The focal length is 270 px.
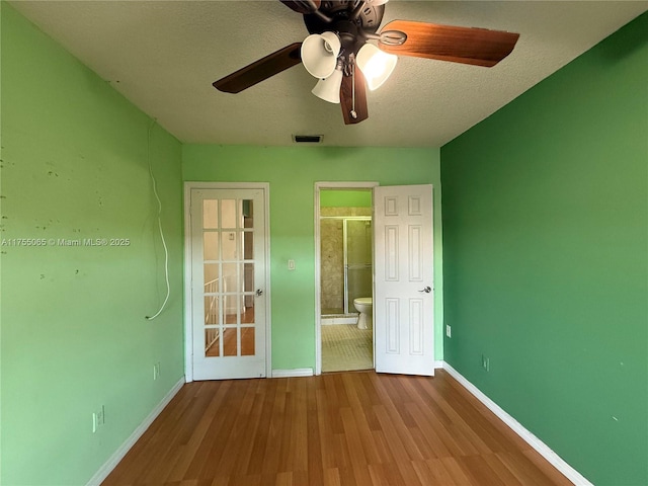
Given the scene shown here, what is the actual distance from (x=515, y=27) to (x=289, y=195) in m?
2.12

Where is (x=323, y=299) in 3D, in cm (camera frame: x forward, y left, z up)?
(489, 1, -100)

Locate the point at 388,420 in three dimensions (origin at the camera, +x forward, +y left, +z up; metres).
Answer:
(2.15, -0.51, -1.40)

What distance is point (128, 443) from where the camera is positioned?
6.16 feet

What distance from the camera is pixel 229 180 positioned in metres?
2.86

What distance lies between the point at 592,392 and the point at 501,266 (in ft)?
3.01

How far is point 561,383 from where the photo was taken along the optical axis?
169 centimetres

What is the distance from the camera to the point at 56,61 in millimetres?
1387

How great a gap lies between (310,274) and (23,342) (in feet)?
6.83

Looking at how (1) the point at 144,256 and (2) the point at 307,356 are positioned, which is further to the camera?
(2) the point at 307,356

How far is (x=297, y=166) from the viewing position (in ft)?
9.59

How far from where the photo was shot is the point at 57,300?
1378mm

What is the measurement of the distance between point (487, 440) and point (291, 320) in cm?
187

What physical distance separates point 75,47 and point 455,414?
11.4 ft

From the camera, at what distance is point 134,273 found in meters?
2.00

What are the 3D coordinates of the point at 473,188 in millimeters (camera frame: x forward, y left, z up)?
(2520, -1372, 498)

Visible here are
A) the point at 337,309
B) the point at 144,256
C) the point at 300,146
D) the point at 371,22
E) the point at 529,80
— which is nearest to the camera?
the point at 371,22

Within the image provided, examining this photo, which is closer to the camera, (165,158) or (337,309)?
(165,158)

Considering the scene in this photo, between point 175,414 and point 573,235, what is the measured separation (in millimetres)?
3136

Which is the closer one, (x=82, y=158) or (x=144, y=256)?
(x=82, y=158)

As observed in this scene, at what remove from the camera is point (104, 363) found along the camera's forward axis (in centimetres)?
170

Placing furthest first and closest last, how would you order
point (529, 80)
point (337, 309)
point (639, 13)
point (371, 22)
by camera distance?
1. point (337, 309)
2. point (529, 80)
3. point (639, 13)
4. point (371, 22)

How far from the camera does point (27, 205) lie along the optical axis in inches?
48.9
